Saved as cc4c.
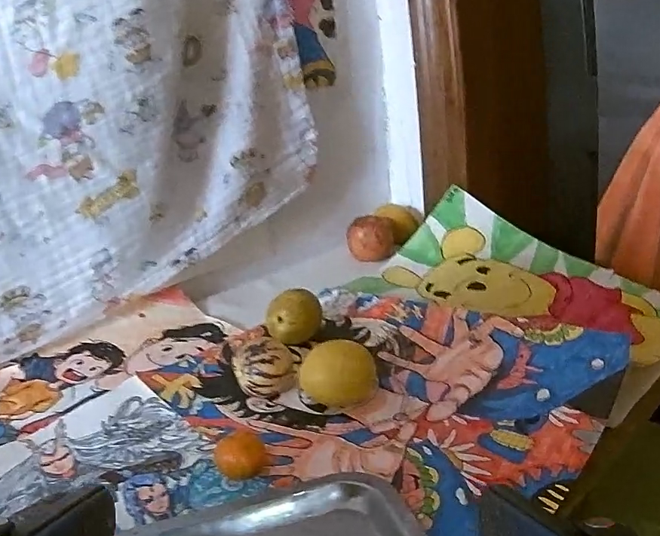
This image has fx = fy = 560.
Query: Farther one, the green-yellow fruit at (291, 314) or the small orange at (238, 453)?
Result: That would be the green-yellow fruit.
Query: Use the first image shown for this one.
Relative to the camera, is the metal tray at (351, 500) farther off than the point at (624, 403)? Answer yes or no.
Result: no
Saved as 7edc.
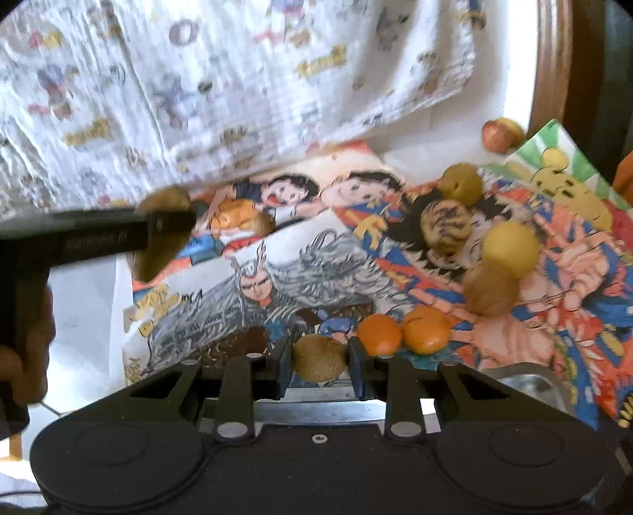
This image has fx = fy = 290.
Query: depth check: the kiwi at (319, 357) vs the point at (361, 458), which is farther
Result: The kiwi at (319, 357), I'd say.
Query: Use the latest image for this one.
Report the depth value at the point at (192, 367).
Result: It's about 8.4 centimeters away.
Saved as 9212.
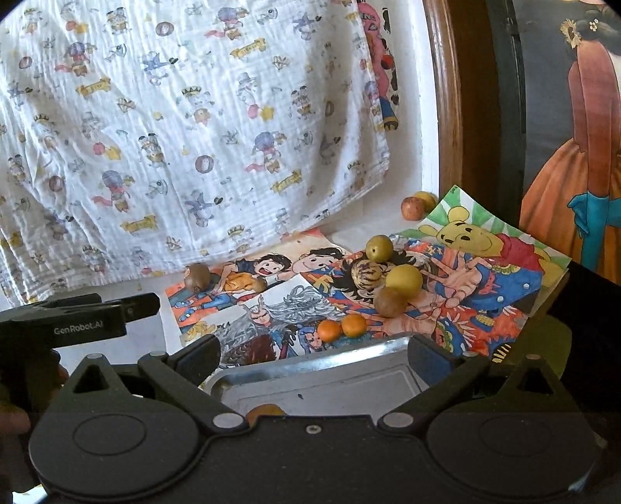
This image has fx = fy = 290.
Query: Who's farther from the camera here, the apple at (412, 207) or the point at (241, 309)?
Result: That would be the apple at (412, 207).
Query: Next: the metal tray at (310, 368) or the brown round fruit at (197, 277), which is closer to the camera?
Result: Going with the metal tray.
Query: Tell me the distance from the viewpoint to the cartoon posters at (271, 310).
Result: 48.5 centimeters, roughly.
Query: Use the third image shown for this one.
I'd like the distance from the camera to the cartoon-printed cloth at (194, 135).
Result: About 45.7 centimeters.
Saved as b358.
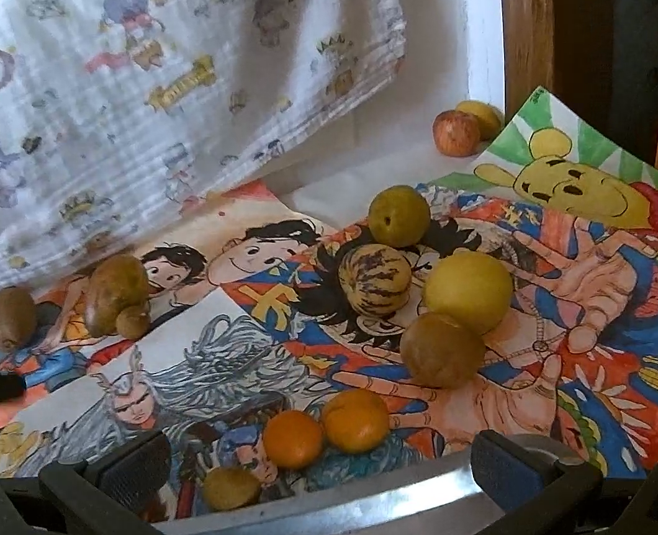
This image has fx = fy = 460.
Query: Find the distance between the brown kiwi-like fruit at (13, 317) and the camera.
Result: Depth: 34.1 centimeters.
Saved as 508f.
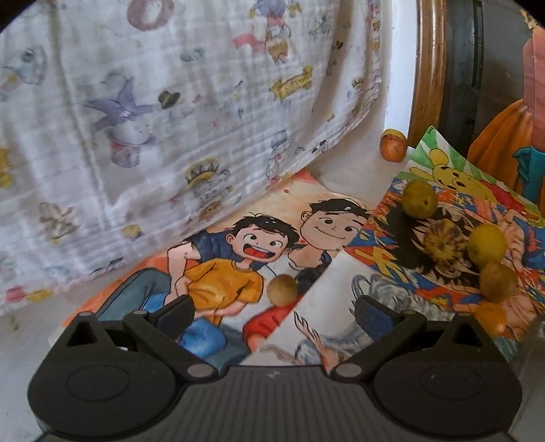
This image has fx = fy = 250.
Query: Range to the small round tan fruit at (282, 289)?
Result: 20.4 centimeters.
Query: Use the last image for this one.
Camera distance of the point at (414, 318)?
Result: Close to 8.7 centimeters.
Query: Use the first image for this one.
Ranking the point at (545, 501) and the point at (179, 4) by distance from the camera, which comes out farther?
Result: That's the point at (179, 4).
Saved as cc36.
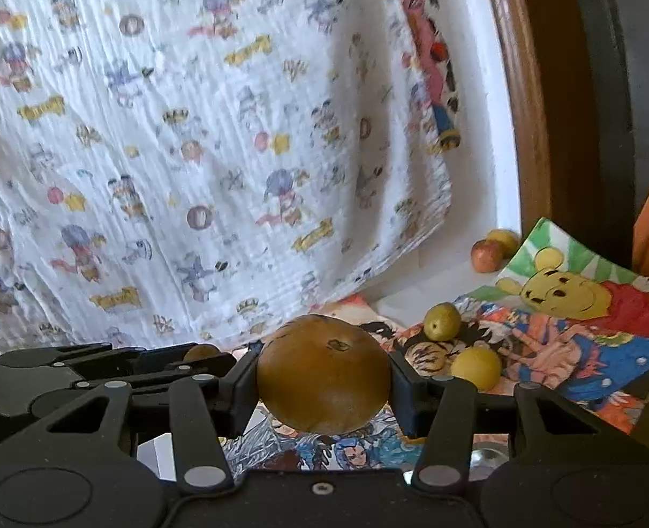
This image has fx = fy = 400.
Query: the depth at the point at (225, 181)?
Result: About 53.2 centimeters from the camera.
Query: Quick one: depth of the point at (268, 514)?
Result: The camera is 4.8 centimeters from the point at (268, 514).
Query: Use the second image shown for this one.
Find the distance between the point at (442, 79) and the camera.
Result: Its depth is about 36.8 centimeters.
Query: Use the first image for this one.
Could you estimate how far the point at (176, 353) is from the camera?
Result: That's 57.0 centimeters.
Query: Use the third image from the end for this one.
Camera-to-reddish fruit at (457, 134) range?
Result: It's about 55.9 centimeters away.
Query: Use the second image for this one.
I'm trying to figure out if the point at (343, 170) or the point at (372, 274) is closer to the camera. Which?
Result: The point at (372, 274), it seems.
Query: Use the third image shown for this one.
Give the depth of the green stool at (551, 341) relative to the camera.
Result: The green stool at (551, 341) sits about 58.7 centimeters away.
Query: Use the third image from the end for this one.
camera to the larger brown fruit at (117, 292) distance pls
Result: It's roughly 35.0 centimeters from the lens.
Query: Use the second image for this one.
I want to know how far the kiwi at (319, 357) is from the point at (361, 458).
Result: The distance is about 7.6 centimeters.
